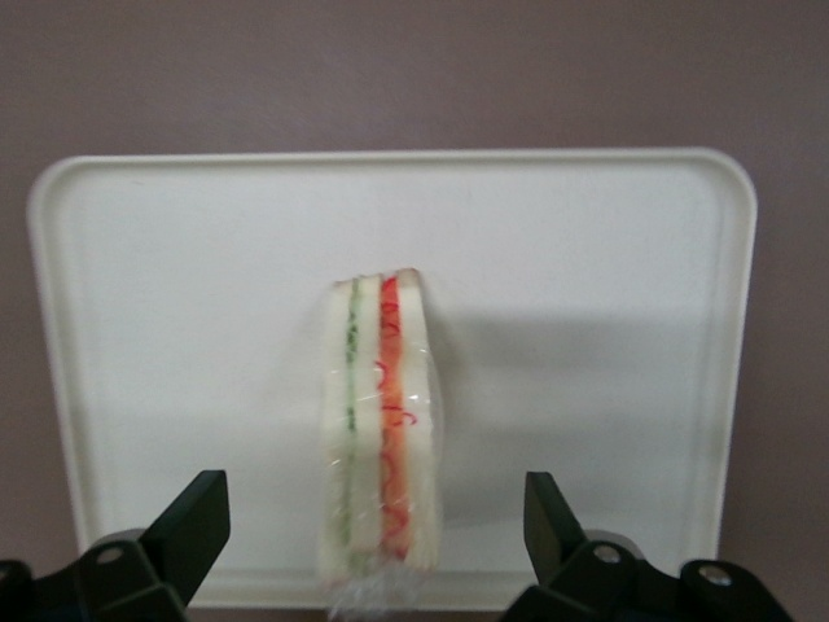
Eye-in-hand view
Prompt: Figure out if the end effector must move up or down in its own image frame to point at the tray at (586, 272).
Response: up

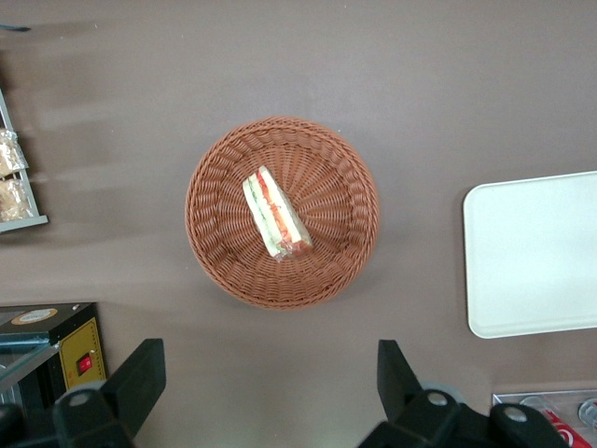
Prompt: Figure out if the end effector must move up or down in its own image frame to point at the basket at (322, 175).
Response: up

